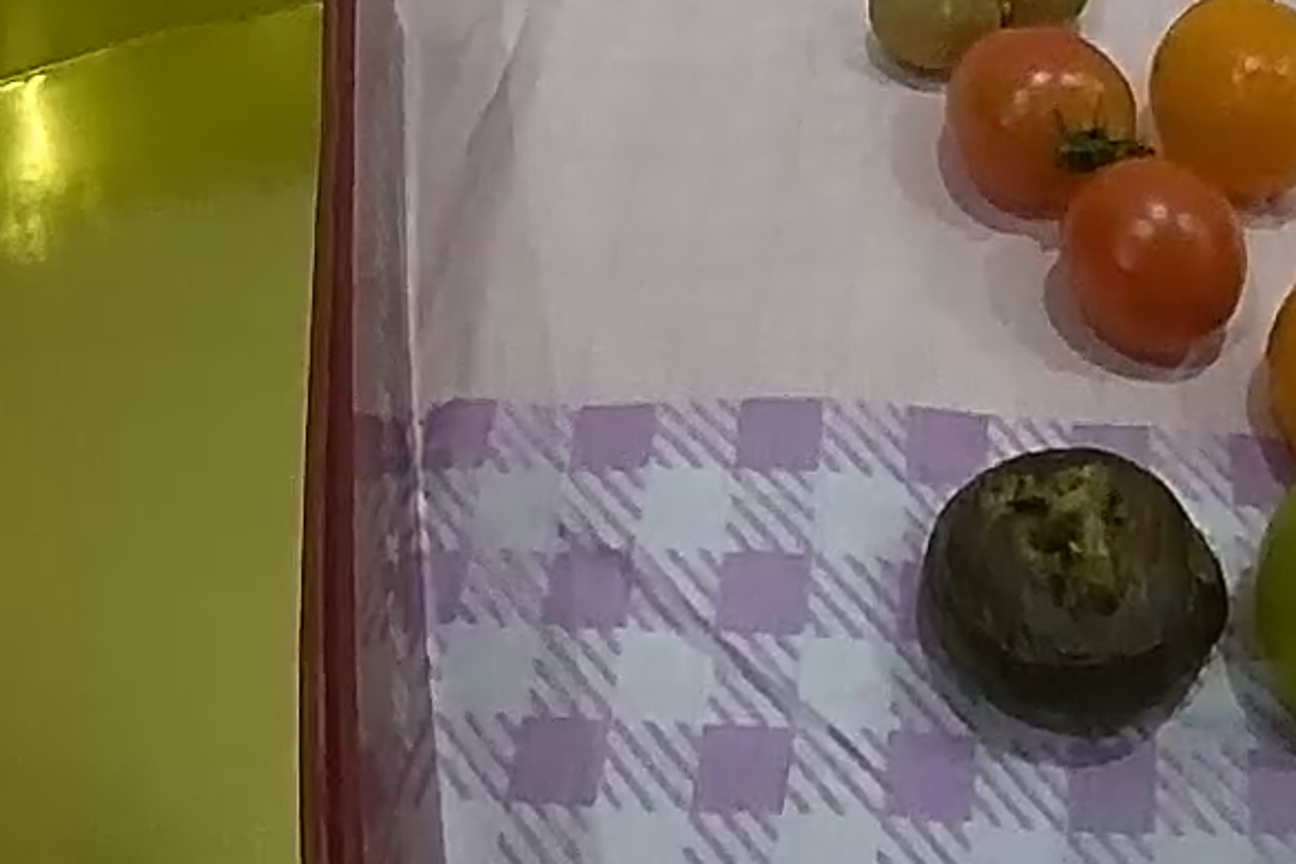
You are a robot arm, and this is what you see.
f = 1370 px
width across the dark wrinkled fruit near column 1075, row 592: 3.9 cm
